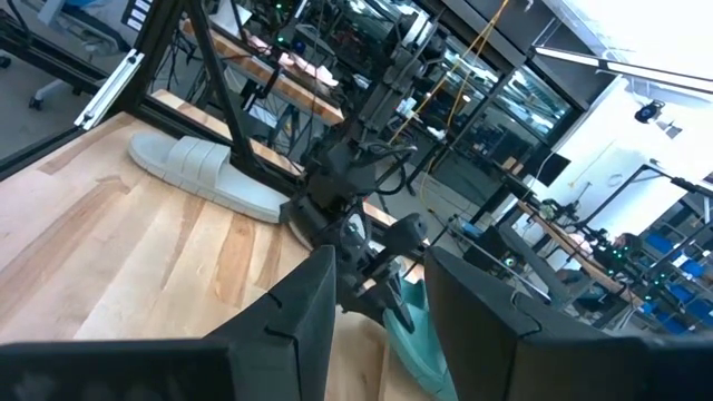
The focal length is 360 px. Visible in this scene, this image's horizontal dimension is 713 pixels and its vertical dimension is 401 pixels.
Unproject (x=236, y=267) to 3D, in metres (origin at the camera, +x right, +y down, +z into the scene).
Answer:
(-0.155, 0.093, 0.479)

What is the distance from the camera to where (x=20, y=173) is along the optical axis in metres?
0.394

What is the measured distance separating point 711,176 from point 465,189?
276.1 centimetres

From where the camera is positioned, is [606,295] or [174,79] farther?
[606,295]

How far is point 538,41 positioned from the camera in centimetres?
457.7

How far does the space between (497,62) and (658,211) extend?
8.147 feet

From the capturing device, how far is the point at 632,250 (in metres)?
3.225

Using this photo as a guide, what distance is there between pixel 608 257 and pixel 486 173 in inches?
83.67

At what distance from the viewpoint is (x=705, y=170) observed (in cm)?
422.8

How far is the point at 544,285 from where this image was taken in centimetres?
341.7

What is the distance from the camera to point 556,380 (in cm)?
4.9

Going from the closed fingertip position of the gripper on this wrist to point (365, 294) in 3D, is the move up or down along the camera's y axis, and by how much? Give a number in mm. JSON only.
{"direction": "down", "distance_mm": 96}

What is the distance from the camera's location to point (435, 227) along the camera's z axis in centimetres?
425.8

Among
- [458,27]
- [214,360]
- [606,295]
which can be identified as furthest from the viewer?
[458,27]

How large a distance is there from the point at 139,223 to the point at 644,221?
4.671 m

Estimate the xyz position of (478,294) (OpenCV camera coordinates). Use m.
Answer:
(0.025, 0.019, 0.073)

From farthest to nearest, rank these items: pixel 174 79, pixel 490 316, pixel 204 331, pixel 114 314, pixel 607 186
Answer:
pixel 607 186, pixel 174 79, pixel 204 331, pixel 114 314, pixel 490 316

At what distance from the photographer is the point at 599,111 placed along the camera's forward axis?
4808 mm

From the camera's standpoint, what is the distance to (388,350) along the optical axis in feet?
1.492

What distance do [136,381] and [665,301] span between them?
4.817 meters

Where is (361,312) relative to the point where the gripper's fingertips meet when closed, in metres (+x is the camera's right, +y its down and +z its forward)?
(-0.002, 0.117, 0.319)

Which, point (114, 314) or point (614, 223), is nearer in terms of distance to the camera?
point (114, 314)

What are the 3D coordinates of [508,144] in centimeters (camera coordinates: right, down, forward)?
(213.5, -73.8, 502.2)

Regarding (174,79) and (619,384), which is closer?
(619,384)

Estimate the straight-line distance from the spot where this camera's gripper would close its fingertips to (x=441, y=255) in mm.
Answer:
18

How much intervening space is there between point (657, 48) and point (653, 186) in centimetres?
136.8

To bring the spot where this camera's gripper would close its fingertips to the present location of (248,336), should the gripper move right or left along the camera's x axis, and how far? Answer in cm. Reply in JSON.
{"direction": "left", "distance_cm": 2.8}
